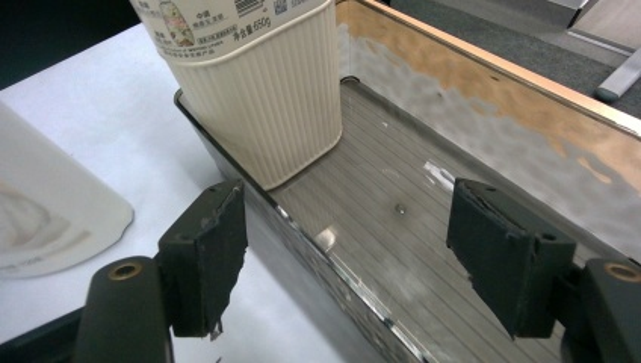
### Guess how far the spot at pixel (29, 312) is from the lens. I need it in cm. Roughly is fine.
Roughly 22 cm.

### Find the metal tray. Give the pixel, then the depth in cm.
(484, 142), 23 cm

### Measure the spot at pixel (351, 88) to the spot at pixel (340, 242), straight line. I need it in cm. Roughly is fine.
Roughly 15 cm.

